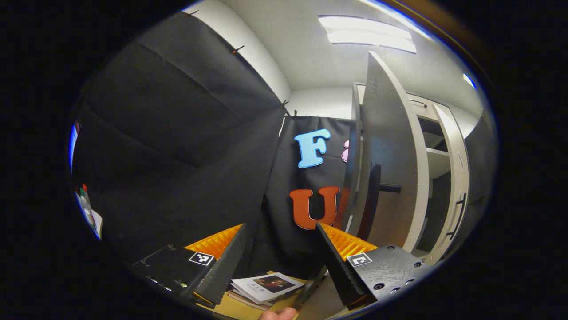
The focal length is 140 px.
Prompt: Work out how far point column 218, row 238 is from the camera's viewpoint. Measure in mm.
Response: ~97mm

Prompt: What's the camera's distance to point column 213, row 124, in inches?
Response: ~22.1in

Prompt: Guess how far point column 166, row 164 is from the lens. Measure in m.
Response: ~0.379m

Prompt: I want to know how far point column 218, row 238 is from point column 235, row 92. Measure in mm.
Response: ~762mm

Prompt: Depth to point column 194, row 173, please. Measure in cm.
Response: ~48.3cm

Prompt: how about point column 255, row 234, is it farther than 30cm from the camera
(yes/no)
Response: yes

